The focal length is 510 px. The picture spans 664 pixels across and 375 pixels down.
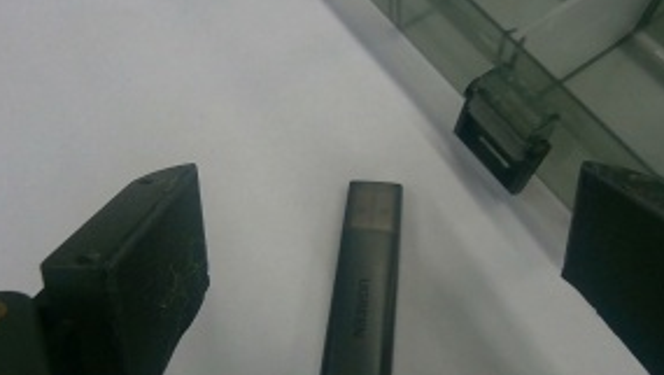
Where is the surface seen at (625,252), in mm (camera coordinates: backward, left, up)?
(-84, -50, -11)

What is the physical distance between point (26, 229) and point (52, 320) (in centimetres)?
11.0

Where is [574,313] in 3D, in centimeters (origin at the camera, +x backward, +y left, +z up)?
(-13.2, -6.5, -3.4)

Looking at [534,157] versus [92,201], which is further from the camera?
[92,201]

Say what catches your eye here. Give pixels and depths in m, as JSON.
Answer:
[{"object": "slim grey USB stick", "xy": [362, 294], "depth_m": 0.132}]

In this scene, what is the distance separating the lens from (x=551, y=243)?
0.460 ft

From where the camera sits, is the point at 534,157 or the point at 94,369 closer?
the point at 94,369

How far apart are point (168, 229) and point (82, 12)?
0.490 ft

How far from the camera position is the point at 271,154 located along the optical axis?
6.39 inches

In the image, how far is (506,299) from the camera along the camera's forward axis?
0.135m

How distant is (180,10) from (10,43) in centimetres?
6.6

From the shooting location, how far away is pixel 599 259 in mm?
91

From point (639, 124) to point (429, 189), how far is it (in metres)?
0.067

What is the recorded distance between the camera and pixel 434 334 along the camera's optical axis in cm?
13.4

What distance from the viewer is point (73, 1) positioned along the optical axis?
0.200 meters

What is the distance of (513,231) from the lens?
0.469 feet

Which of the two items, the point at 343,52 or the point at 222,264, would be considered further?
the point at 343,52

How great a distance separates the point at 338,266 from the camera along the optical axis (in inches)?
5.41
